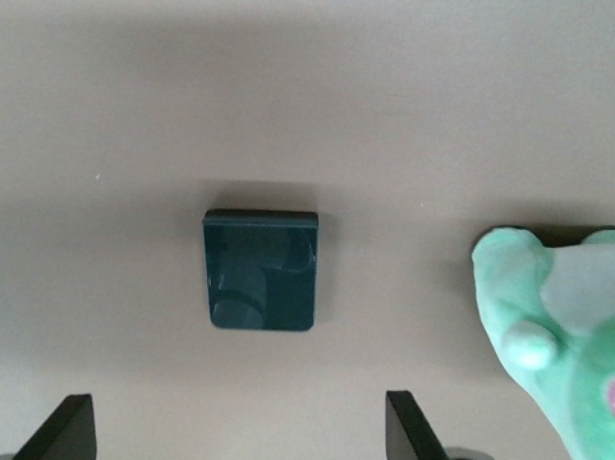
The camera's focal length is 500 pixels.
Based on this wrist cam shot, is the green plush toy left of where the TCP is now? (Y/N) N
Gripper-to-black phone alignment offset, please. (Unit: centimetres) 0.5 centimetres right, 1.0 centimetres up
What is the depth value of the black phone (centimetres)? 31.7 centimetres
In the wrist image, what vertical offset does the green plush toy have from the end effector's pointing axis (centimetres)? 0.3 centimetres up
